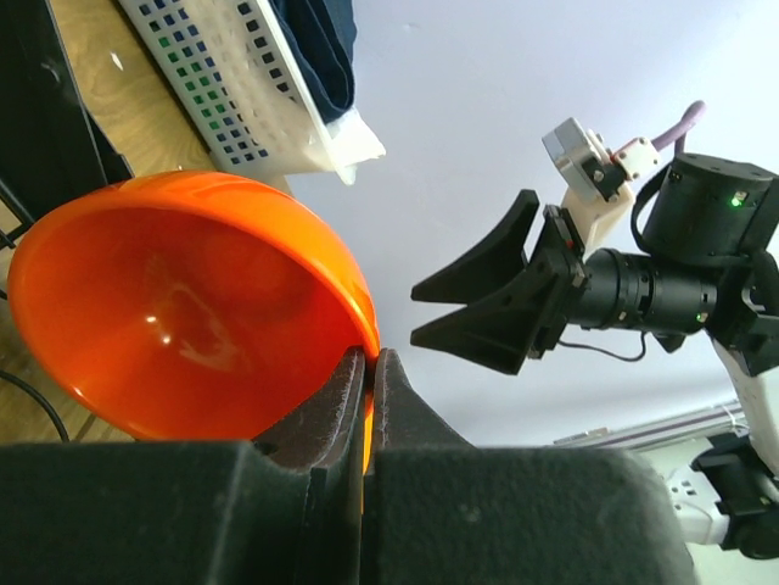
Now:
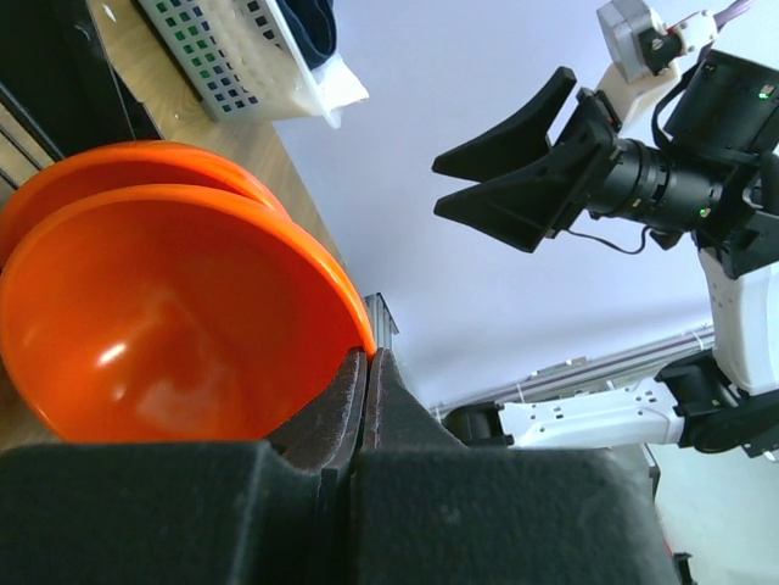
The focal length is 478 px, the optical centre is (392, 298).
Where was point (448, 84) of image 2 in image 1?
[467, 143]
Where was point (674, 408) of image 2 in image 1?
[717, 504]
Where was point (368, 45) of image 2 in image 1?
[386, 102]
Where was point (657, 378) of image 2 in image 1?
[694, 466]
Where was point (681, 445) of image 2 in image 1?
[724, 547]
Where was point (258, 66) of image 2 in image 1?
[270, 118]
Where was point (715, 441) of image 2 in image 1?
[765, 547]
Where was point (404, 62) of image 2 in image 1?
[422, 120]
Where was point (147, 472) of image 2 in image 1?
on the gripper
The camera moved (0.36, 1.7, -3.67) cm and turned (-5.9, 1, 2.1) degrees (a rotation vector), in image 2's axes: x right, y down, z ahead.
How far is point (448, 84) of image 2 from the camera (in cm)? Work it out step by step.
Same point in image 1: (467, 143)
Lens distortion: small
Without the rotation = (467, 143) rotated by (5.9, -1, -2.1) degrees = (454, 84)
Disparity in x = 454 − 448 = 6 px, too small to triangulate
Depth ≈ 62.1 cm
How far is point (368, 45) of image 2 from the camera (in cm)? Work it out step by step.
Same point in image 1: (386, 102)
Lens distortion: small
Without the rotation = (386, 102) rotated by (5.9, -1, -2.1) degrees = (369, 42)
Disparity in y = 42 − 45 = -3 px, too small to triangulate
Depth ≈ 59.1 cm
